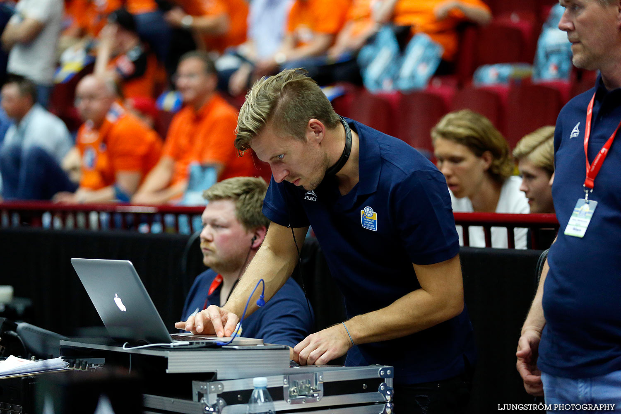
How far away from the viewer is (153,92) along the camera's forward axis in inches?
562

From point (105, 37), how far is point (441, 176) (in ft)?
34.5

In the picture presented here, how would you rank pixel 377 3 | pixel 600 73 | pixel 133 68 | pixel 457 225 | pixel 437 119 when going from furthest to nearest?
pixel 133 68, pixel 377 3, pixel 437 119, pixel 457 225, pixel 600 73

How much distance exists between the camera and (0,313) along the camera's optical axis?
278 inches

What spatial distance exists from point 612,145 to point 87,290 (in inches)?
60.7

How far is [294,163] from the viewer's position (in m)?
3.69

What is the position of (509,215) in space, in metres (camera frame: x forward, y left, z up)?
(4.93, -0.70, -0.03)

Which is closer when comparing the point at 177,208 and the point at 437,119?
the point at 177,208

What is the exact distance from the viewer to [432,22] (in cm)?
1002

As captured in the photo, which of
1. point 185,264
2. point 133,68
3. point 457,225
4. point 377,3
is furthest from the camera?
point 133,68

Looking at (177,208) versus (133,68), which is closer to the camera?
(177,208)

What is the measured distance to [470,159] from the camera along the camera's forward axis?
20.8ft

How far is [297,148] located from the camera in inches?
144

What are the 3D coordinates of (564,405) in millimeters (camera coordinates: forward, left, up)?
(3350, -607, -475)

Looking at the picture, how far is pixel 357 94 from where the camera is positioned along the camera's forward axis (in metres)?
10.2

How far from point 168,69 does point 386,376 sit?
1061 cm

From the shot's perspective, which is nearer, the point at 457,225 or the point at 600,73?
the point at 600,73

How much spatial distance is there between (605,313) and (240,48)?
1071 cm

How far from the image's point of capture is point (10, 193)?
11.2m

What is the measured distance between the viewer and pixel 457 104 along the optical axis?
8937 millimetres

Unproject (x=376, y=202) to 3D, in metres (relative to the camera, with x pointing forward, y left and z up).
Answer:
(3.72, -0.18, 0.01)

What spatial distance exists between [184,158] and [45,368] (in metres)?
6.80

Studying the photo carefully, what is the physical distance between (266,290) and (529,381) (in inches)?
36.9
